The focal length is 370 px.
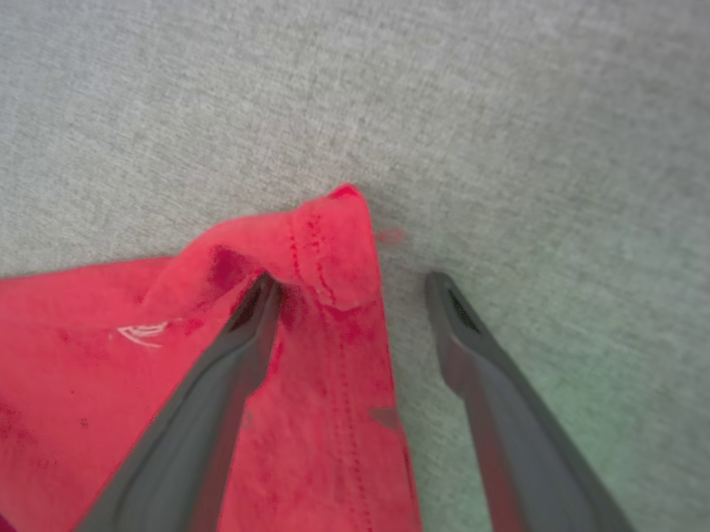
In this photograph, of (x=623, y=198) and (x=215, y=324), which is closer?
(x=623, y=198)

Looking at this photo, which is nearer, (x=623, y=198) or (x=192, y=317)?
(x=623, y=198)

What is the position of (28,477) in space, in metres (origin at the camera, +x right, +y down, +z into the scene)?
(-0.124, 0.081, 0.129)

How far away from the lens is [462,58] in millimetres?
86

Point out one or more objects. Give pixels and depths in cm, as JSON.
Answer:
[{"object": "garment", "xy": [59, 355], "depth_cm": 11.8}]

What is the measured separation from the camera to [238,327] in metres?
0.082

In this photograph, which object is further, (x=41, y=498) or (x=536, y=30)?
(x=41, y=498)

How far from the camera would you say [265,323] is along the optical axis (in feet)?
0.278

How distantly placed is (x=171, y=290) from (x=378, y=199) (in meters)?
0.062

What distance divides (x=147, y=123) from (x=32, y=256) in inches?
2.65

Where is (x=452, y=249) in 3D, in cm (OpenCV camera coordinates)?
(2.4, -0.4, 9.0)

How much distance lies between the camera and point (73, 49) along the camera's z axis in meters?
0.110

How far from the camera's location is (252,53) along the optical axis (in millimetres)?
96

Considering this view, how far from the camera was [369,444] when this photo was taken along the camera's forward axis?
99mm

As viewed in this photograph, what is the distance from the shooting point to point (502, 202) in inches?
3.40

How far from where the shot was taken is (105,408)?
0.116 metres

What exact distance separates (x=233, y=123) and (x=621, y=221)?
100 millimetres

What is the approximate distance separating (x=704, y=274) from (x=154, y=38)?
15.5 cm
